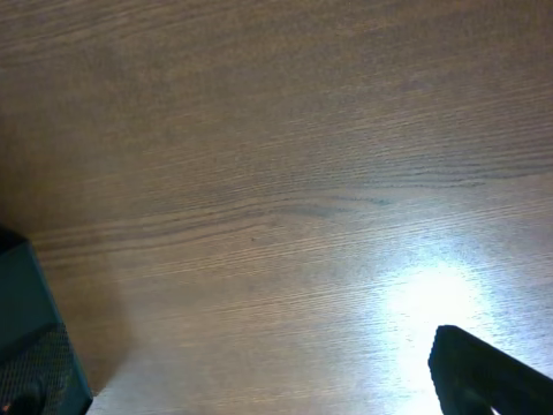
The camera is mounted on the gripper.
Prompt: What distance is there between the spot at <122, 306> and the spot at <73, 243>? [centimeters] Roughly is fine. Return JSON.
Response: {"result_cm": 7}

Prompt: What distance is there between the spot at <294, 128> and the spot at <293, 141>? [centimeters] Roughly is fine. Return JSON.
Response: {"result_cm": 1}

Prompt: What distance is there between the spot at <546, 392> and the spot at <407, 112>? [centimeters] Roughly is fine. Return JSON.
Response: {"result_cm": 26}

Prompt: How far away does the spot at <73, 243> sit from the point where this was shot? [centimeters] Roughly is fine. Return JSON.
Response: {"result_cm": 32}

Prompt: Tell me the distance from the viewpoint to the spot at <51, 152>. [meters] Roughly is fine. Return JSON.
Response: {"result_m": 0.30}

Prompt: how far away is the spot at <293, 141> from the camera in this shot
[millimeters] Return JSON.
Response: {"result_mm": 301}

